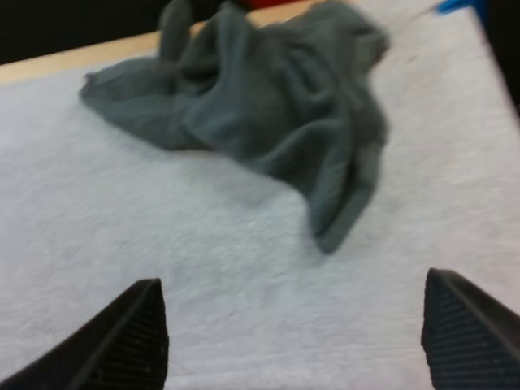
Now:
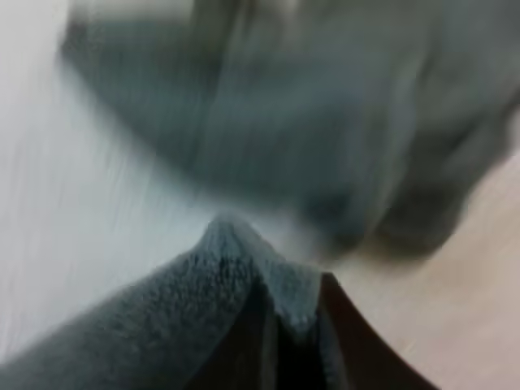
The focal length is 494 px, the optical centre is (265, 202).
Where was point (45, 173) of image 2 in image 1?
[83, 153]
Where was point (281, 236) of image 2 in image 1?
[227, 161]
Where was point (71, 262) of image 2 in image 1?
[102, 198]
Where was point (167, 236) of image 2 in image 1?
[158, 174]
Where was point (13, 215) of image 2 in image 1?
[65, 180]
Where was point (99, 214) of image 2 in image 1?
[117, 169]
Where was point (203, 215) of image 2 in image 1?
[179, 158]
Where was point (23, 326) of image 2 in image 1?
[74, 238]
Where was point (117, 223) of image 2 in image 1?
[128, 172]
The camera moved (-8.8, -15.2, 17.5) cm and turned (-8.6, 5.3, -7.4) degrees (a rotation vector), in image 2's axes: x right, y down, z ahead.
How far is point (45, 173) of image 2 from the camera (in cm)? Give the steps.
Match in image 1: (83, 153)
Lens distortion: small
Corrected for the turn = (83, 153) rotated by (8.6, -5.3, 7.4) degrees = (36, 45)
Parallax in y = 45 - 173 = -128 px
Pixels from centre = 45 - 202 = -157 px
Depth = (focal length × move down - pixels from centre × move ahead) / parallax = (494 × (-15.2) - (-157) × 17.5) / (-128) = (-7508.8 - (-2747.5)) / (-128) = -4761.3 / (-128) = 37.2 cm
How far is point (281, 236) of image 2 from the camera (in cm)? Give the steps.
Match in image 1: (227, 161)
Lens distortion: small
Corrected for the turn = (227, 161) rotated by (8.6, -5.3, 7.4) degrees = (190, 76)
Parallax in y = 76 - 236 = -160 px
Pixels from centre = 76 - 202 = -126 px
Depth = (focal length × move down - pixels from centre × move ahead) / parallax = (494 × (-15.2) - (-126) × 17.5) / (-160) = (-7508.8 - (-2205)) / (-160) = -5303.8 / (-160) = 33.1 cm
